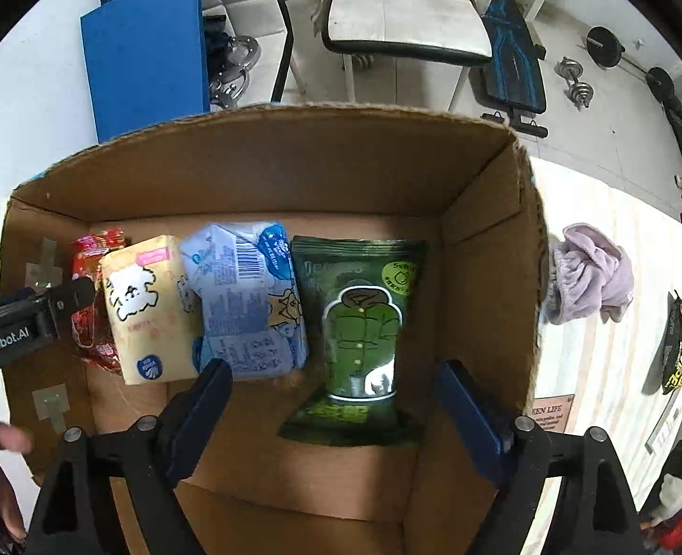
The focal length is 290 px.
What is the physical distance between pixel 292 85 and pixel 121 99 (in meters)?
0.675

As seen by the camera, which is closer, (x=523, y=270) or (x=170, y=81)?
(x=523, y=270)

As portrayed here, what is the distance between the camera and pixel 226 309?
145 mm

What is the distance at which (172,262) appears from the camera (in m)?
0.155

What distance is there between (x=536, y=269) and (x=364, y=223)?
0.387 feet

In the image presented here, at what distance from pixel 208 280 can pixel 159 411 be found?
14.2cm

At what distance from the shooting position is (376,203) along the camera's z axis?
0.532ft

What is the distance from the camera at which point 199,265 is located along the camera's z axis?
0.153m

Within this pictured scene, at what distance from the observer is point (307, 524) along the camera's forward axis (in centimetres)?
16.2

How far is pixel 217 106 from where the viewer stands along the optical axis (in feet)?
1.633

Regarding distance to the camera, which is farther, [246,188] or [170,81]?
[170,81]

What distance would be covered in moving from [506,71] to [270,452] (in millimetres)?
1276

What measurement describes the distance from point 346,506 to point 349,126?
0.242 metres

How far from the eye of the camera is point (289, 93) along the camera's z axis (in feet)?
3.001

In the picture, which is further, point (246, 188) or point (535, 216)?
point (246, 188)

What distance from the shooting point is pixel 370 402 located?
127 mm

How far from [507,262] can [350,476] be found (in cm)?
17.8

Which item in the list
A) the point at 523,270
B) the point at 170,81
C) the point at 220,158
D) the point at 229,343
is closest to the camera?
the point at 523,270

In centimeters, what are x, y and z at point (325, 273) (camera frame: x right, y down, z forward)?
(-0.8, -0.2, 15.4)

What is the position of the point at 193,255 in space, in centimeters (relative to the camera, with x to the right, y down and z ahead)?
(-8.7, -1.4, 15.6)

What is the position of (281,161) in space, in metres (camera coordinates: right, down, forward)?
(-0.025, -0.050, 0.115)

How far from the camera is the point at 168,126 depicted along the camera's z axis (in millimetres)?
85

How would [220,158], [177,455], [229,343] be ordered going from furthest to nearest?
[229,343] → [220,158] → [177,455]
